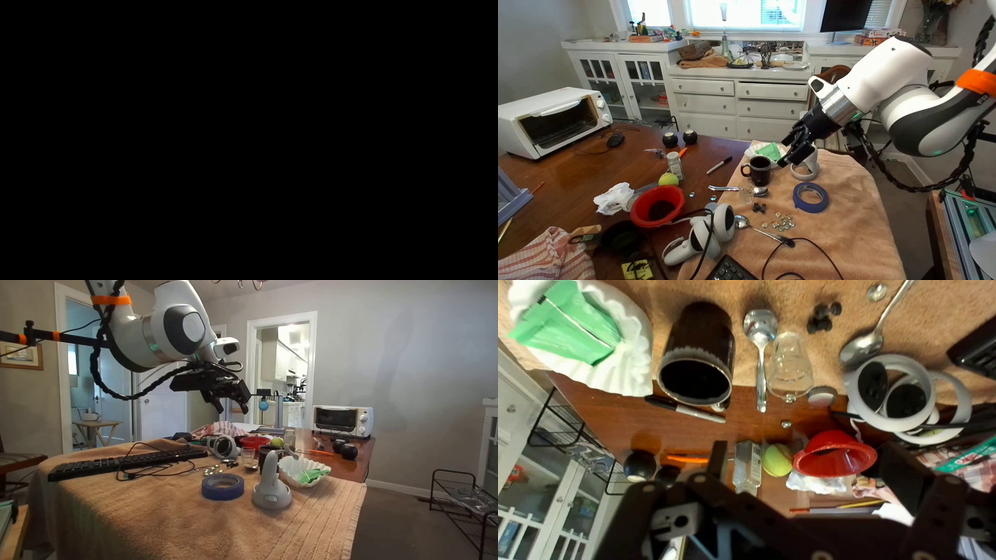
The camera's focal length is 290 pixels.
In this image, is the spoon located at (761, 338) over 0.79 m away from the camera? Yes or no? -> no
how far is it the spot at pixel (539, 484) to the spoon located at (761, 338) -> 2.04 m
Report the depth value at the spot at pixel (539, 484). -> 1.80 m
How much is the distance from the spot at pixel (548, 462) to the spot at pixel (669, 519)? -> 2.18 m
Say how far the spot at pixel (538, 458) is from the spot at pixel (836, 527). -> 2.18 m
